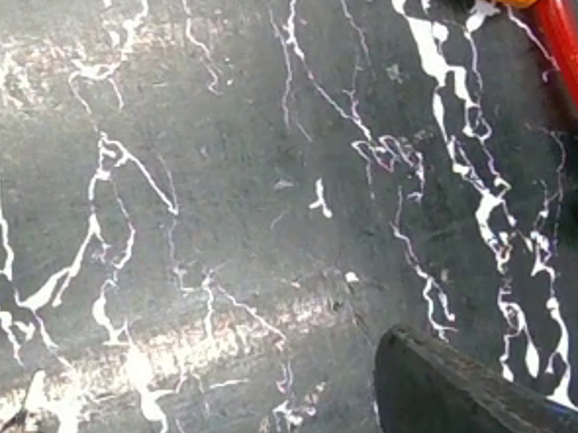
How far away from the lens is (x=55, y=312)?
30.2cm

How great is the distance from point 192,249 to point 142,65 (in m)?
0.073

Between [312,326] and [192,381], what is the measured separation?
0.055 meters

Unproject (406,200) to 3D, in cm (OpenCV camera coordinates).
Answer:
(4.8, -0.6, 37.1)

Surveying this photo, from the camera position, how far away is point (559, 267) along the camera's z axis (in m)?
0.407

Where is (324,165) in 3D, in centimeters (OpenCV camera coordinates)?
(1.3, -2.1, 35.3)

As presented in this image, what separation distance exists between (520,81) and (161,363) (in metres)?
0.204

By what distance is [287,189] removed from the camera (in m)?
0.345

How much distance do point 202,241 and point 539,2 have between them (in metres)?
0.185

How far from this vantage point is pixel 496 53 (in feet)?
1.289

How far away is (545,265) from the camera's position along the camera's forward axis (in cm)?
40.3

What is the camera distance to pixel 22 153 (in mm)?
298

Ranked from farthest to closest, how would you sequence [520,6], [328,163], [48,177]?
1. [520,6]
2. [328,163]
3. [48,177]

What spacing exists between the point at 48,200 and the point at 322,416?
0.466ft

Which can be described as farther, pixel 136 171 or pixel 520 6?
pixel 520 6

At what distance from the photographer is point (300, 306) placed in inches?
13.66

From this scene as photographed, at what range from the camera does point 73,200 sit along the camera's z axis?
1.003ft

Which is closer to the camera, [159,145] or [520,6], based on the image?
[159,145]

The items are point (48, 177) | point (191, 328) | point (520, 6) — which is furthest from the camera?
point (520, 6)

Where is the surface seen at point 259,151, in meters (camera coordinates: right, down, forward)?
(-0.013, -0.026, 0.340)

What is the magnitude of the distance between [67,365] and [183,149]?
93 mm

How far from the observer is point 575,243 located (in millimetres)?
411

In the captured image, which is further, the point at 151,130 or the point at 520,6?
the point at 520,6
